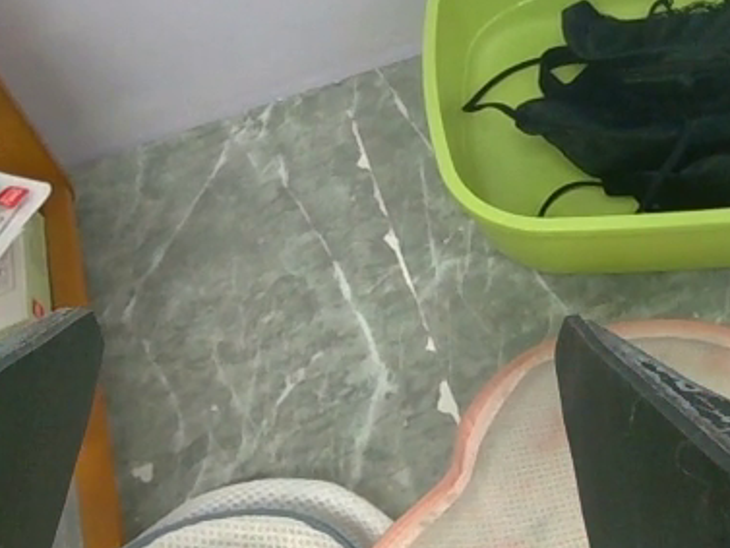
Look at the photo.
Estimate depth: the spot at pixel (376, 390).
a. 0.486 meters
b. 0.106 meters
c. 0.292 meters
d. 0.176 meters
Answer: a
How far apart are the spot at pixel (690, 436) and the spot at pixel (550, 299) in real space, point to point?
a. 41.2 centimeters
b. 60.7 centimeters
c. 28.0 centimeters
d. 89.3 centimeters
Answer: a
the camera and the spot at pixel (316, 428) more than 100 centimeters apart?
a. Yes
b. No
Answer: b
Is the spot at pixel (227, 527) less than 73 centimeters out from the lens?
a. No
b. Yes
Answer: b
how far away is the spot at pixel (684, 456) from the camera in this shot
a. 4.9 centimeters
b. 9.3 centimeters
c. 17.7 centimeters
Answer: b
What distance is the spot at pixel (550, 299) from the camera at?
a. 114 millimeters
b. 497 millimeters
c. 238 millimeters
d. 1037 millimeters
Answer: b
